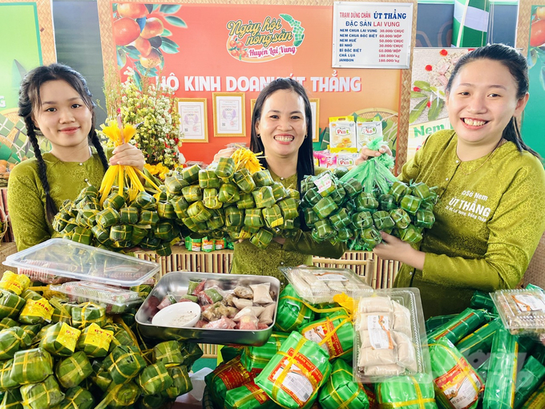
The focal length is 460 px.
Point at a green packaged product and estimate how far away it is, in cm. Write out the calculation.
Location: (460, 325)
Edges: (429, 341), (485, 313)
Apparent size = sqrt((485 - 429)^2 + (341 - 313)^2) = 63 px
Real size: about 14.2 cm
Depth = focal length * real size / apparent size = 460 * 14.2 / 63 = 103.7 cm
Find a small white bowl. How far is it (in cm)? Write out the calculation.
Location: (178, 315)
Edges: (151, 320), (199, 311)
Apparent size = sqrt((199 - 151)^2 + (320 - 311)^2) = 49 px
Real size: about 10.7 cm
Depth = focal length * real size / apparent size = 460 * 10.7 / 49 = 100.4 cm
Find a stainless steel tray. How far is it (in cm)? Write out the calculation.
Location: (204, 334)
Edges: (137, 313), (276, 305)
Apparent size = sqrt((276 - 137)^2 + (313 - 305)^2) = 139 px
Real size: about 29.4 cm
Depth = focal length * real size / apparent size = 460 * 29.4 / 139 = 97.3 cm
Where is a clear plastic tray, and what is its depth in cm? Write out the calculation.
Location: (389, 335)
Edges: (385, 378), (393, 289)
Apparent size = sqrt((393 - 385)^2 + (378 - 289)^2) = 89 px
Real size: about 19.4 cm
Depth = focal length * real size / apparent size = 460 * 19.4 / 89 = 100.3 cm
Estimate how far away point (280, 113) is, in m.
1.457
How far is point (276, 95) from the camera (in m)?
1.469
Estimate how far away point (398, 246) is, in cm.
115.2
